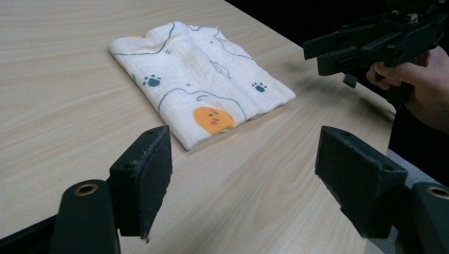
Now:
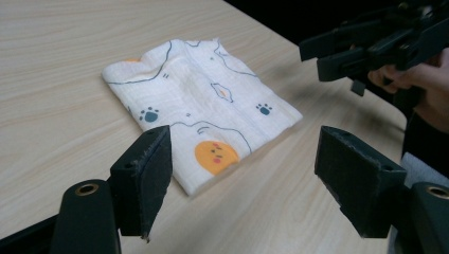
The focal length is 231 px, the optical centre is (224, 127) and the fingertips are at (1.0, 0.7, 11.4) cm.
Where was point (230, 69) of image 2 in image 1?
[228, 52]
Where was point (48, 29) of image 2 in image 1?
[59, 9]
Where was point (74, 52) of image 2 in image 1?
[83, 29]
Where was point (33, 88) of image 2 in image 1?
[45, 54]
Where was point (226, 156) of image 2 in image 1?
[222, 120]
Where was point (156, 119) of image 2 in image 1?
[159, 84]
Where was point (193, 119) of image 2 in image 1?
[192, 88]
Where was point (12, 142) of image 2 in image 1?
[25, 94]
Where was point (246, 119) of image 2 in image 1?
[242, 91]
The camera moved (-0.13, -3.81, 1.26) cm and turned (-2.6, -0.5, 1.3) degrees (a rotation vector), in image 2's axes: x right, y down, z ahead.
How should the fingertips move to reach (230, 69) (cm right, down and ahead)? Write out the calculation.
Match in image 1: (228, 52)
Lens distortion: small
Without the rotation = (228, 52) rotated by (2.6, 0.5, -1.3) degrees = (228, 40)
Parallax in y = 40 - 69 = -29 px
Pixels from centre = 40 - 127 = -87 px
Depth = (focal length * move down - pixels from centre * move ahead) / parallax = (231 * (-3.81) - (-87) * 1.26) / (-29) = (-880.11 - (-109.62)) / (-29) = -770.49 / (-29) = 26.6 cm
Right of the camera = (x - centre x) * depth / focal length = (230 - 224) * 26.6 / 231 = 0.7 cm
Down from the camera = (y - centre y) * depth / focal length = (69 - 127) * 26.6 / 231 = -6.7 cm
Offset = (right, down, depth) - fingertips = (0.7, -6.7, 26.6) - (1.0, 0.7, 11.4) = (-0.3, -7.4, 15.2) cm
Is that point where the fingertips would close? no
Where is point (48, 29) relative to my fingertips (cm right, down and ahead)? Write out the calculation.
Match in image 1: (59, 9)
Lens distortion: small
Without the rotation = (59, 9) rotated by (2.6, 0.5, -1.3) degrees = (55, 0)
Parallax in y = 0 - 29 = -29 px
Pixels from centre = 0 - 127 = -127 px
Depth = (focal length * move down - pixels from centre * move ahead) / parallax = (231 * (-3.81) - (-127) * 1.26) / (-29) = (-880.11 - (-160.02)) / (-29) = -720.09 / (-29) = 24.8 cm
Right of the camera ≈ -19.2 cm
Down from the camera ≈ -10.7 cm
Offset = (right, down, depth) - fingertips = (-19.2, -10.7, 24.8) - (1.0, 0.7, 11.4) = (-20.2, -11.4, 13.4) cm
Is that point where the fingertips would close? no
